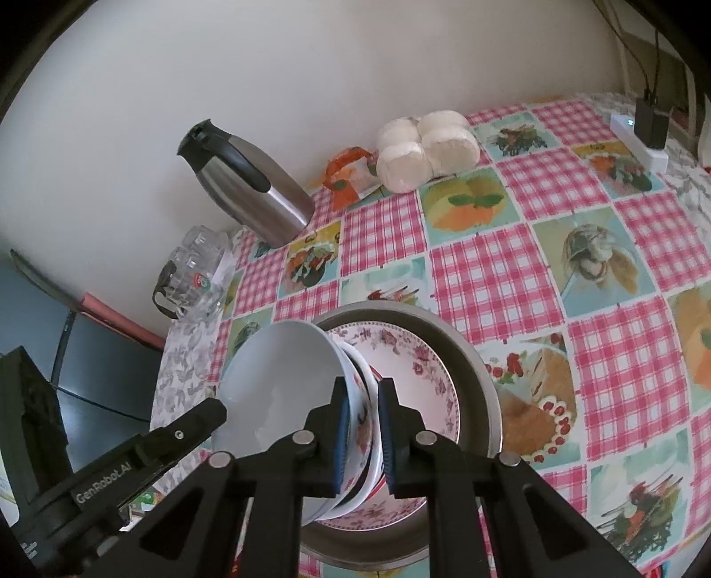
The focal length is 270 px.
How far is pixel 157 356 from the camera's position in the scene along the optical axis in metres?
1.27

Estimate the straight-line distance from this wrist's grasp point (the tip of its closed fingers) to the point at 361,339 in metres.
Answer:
0.12

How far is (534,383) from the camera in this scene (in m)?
0.19

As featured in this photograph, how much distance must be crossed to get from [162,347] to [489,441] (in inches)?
70.57

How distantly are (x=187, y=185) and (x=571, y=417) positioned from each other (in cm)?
84.7

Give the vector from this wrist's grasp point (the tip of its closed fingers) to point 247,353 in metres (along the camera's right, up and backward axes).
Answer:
(-0.073, 0.010, -0.033)

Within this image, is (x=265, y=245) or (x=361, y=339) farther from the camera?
(x=265, y=245)

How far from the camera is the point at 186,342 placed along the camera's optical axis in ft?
1.84

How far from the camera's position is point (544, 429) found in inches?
6.70

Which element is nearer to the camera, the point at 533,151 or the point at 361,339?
the point at 361,339

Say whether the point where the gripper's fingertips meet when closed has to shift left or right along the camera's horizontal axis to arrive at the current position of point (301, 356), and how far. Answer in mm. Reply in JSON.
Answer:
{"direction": "left", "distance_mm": 35}

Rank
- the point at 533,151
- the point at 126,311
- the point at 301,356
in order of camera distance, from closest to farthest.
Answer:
the point at 301,356 < the point at 533,151 < the point at 126,311

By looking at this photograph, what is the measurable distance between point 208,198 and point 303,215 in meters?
0.35

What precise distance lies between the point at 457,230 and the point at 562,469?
27.2 cm

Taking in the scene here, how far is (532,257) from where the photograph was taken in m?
0.23

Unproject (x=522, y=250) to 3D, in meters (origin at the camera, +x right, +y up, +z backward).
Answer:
(0.169, 0.066, -0.244)

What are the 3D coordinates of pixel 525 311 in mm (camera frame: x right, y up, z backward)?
(152, 2, -220)

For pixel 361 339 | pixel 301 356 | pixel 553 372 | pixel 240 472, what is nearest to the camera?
pixel 240 472

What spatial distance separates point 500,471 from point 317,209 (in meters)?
0.50

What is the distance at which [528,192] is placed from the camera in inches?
10.26

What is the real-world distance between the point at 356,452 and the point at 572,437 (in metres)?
0.18

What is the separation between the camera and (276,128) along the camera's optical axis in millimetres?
452

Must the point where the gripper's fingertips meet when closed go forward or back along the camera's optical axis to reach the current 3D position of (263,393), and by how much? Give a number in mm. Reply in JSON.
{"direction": "forward", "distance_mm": 35}

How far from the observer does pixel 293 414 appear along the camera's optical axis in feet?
0.52

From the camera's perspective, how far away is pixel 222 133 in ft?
1.08

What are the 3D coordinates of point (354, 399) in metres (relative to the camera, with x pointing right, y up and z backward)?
(-0.003, -0.039, -0.117)
